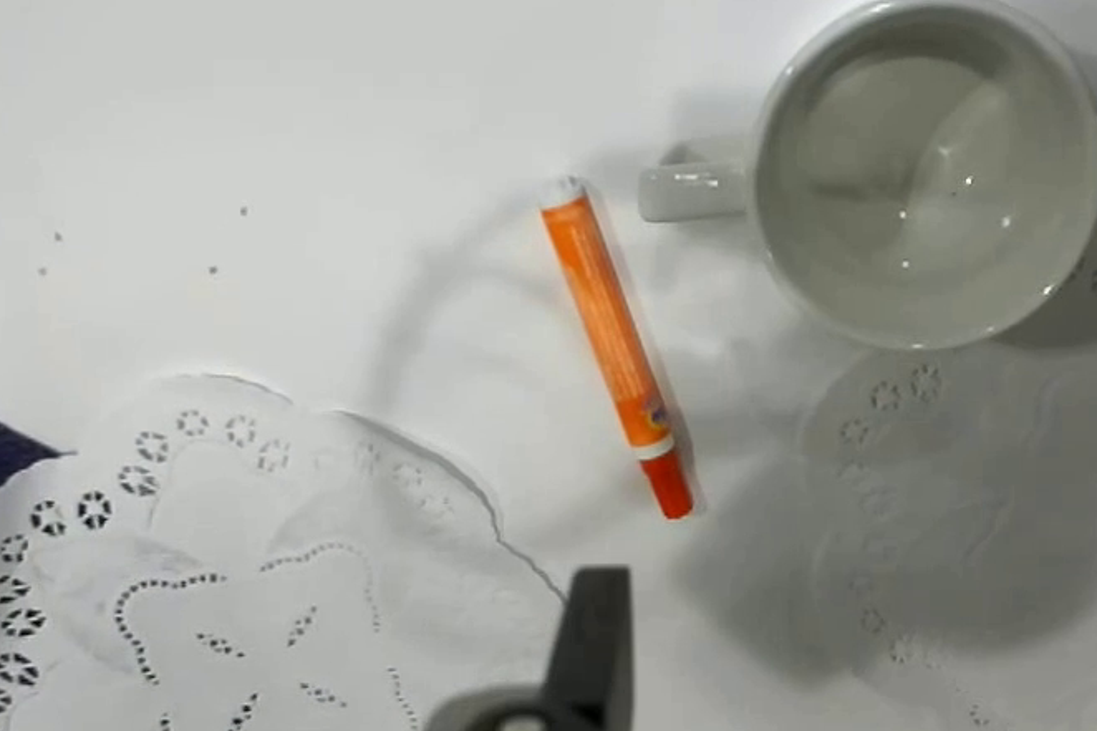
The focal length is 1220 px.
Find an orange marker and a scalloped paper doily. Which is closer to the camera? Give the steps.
Orange marker: at (620, 348), depth ≈ 43.2 cm
Scalloped paper doily: at (236, 622), depth ≈ 48.2 cm
Depths: 43.2 < 48.2
Closer to the camera: orange marker
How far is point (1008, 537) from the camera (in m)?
0.474
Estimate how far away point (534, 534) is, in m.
0.480
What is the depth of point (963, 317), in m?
0.354
